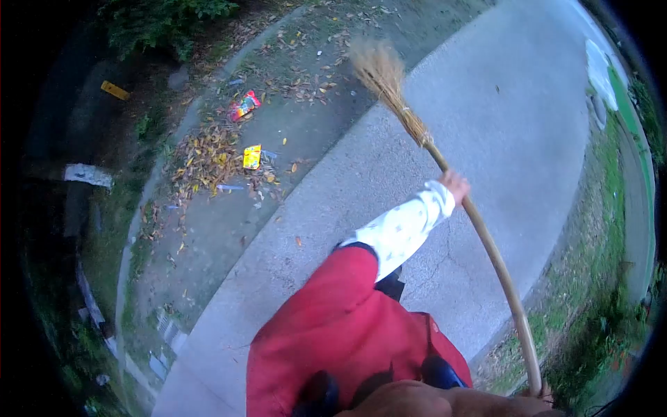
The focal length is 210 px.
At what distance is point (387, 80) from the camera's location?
2.779 feet

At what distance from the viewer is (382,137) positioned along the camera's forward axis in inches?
51.17

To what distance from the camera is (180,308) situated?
1462 mm

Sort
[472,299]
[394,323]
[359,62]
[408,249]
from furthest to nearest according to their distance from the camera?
[472,299], [359,62], [408,249], [394,323]

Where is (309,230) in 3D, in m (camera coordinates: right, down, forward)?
(-0.220, 0.109, 1.296)

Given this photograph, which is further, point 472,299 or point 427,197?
point 472,299

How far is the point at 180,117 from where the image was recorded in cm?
126.7

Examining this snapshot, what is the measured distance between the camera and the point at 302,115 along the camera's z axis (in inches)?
52.23

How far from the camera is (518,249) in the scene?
129.1 centimetres

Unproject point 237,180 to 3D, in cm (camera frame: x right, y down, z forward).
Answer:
(-74.3, -22.5, 133.8)

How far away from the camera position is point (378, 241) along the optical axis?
345 mm

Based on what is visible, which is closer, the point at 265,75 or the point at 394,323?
the point at 394,323

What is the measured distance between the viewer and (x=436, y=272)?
130.1 cm

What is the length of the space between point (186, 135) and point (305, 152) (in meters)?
1.047

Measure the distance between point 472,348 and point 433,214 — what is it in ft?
5.434

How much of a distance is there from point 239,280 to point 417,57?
7.136ft

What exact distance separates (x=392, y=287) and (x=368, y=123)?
1.083m

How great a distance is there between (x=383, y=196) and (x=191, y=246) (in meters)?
1.560

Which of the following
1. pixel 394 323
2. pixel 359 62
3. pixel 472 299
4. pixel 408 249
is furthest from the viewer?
pixel 472 299

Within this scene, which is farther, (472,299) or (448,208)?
(472,299)

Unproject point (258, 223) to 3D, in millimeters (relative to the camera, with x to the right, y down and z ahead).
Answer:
(-588, 72, 1367)

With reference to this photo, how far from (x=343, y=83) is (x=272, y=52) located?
69.0 cm

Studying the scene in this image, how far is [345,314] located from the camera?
0.220 m
